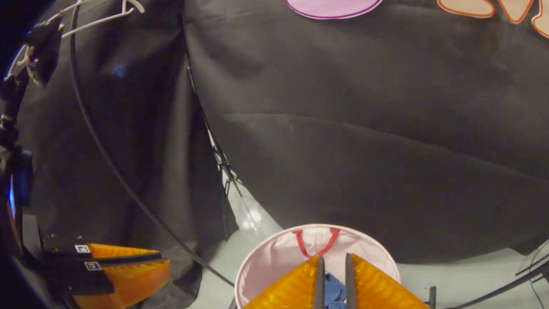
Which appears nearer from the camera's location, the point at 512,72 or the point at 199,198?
the point at 512,72

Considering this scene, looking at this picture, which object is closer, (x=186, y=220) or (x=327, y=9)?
(x=327, y=9)

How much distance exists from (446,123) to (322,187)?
0.389 metres

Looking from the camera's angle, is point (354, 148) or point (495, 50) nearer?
point (495, 50)

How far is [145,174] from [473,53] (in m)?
0.901

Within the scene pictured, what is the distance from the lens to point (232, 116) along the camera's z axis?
2.133 feet

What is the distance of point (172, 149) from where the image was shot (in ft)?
2.231

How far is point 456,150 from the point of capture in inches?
14.12

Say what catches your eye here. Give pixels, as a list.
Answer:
- empty white hanger (103, 11)

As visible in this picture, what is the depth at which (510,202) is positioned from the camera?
316 millimetres

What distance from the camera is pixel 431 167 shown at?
41.4 centimetres

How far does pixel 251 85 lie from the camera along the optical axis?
0.559 meters

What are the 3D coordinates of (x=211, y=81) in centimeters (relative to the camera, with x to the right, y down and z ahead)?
(-19.3, -23.6, 61.4)

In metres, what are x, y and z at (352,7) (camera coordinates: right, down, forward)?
(0.125, -0.330, 0.336)

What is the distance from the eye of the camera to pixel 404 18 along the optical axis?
29.0cm

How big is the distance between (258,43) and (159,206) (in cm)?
65.2

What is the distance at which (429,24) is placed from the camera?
26.6 cm

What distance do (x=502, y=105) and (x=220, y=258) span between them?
1.231 meters
